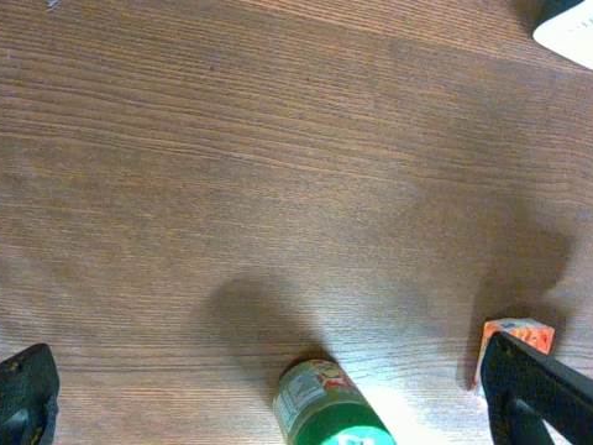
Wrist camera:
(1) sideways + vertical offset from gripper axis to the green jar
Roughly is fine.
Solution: right: 2 inches; down: 6 inches
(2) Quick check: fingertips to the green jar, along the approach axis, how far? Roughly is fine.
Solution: 4 inches
